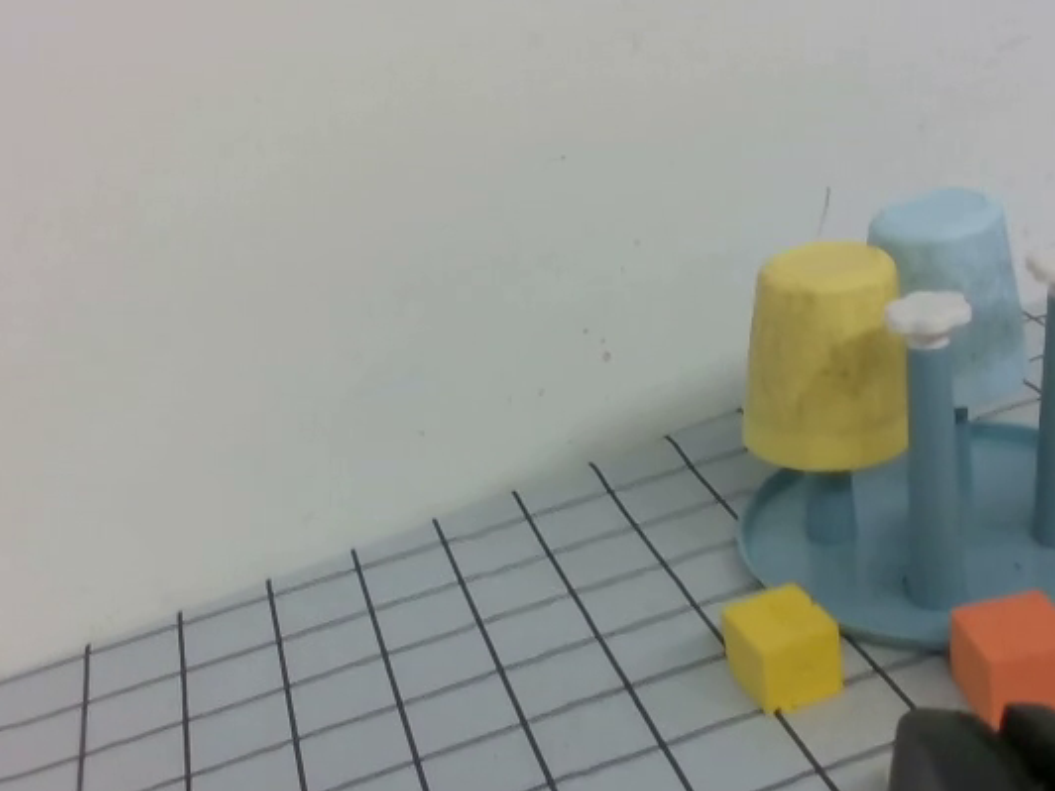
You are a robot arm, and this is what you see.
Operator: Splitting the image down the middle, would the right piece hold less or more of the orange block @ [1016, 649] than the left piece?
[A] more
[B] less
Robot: A
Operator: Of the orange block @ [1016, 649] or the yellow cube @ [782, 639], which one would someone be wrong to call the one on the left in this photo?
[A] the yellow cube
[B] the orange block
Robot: B
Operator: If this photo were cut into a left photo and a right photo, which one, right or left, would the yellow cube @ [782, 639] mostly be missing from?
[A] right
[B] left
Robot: B
